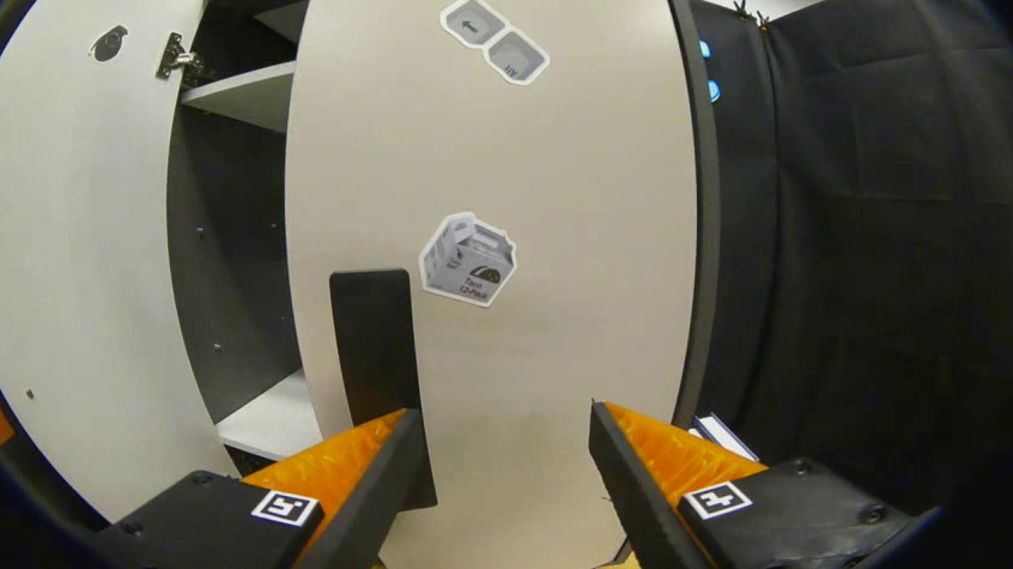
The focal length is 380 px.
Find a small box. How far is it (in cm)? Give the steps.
Pixel: (468, 262)
Endpoints: (430, 241), (505, 283)
Apparent size = sqrt((505 - 430)^2 + (283 - 241)^2) = 86 px
Actual size ≈ 5.8 cm
Distance = focal length * actual size / apparent size = 380 * 5.8 / 86 = 25.6 cm
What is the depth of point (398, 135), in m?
0.241
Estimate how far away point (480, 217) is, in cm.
24.7
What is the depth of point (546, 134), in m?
0.245
